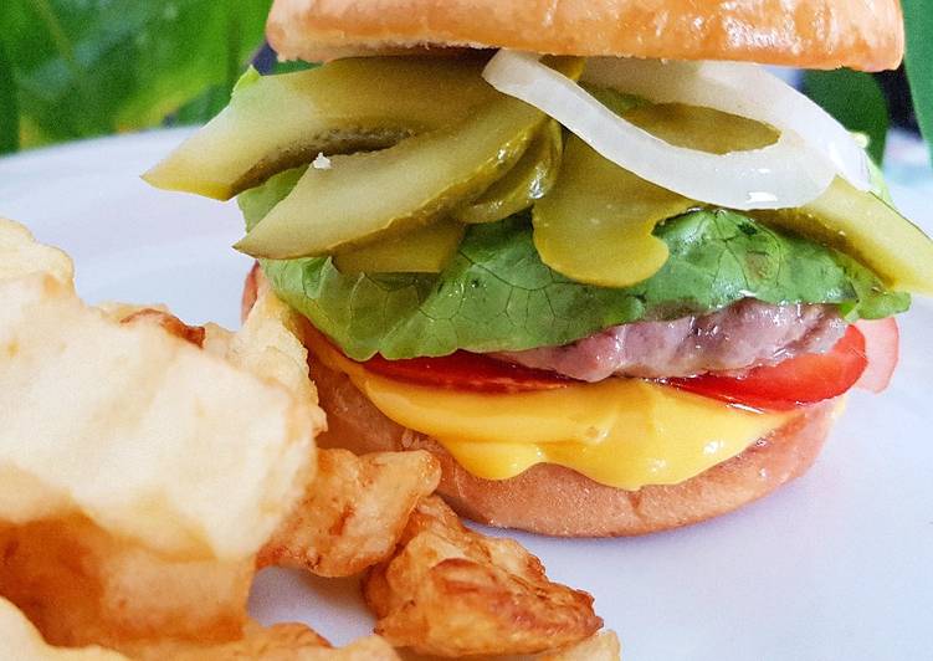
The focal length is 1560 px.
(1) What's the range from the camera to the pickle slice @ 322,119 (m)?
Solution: approximately 0.262 m
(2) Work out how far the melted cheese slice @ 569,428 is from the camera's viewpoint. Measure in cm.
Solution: approximately 26.4 cm
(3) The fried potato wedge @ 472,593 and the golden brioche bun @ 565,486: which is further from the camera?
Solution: the golden brioche bun
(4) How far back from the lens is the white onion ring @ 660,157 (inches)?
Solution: approximately 9.7 in
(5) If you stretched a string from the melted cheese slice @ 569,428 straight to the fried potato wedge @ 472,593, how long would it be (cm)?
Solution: approximately 5.3 cm
